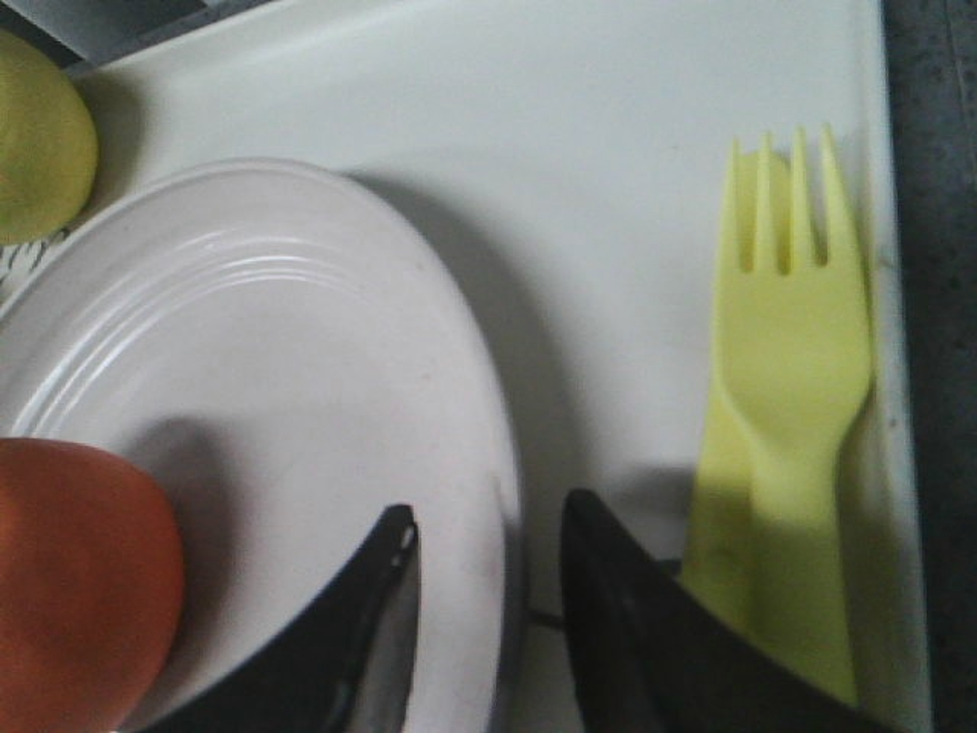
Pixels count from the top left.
Which way, right or left in the image, would the orange at (89, 541) be shoved if the fork at (791, 344) were pushed straight into it? -> left
Would moving the gripper left in the camera's view bring it closer to the orange at (89, 541)? -> yes
A stop to keep the fork at (791, 344) from being dragged toward the gripper should go on which side of the fork at (791, 344), left or right, in the camera's view? -> left
Which way should the plate at (246, 329) be pushed to move it toward the middle of the photo, right or left? -> right
